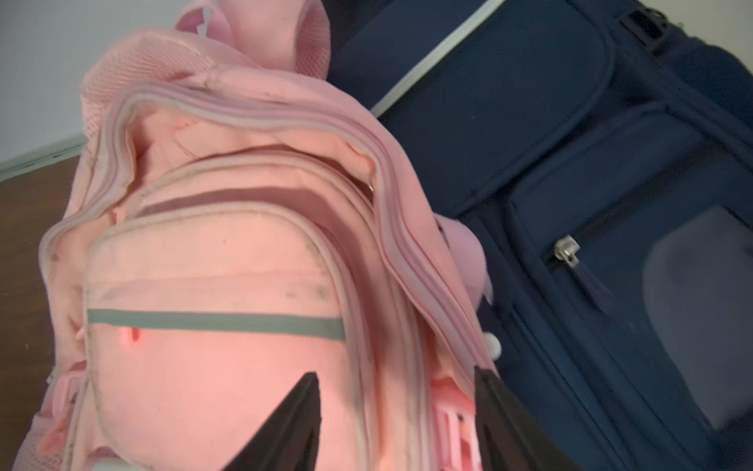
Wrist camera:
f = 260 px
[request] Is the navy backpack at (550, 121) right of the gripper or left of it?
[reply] right
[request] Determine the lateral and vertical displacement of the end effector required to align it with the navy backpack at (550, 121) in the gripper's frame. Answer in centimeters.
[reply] 11.2 to the right; 7.3 up
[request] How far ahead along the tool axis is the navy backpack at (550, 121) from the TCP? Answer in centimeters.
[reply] 12.0
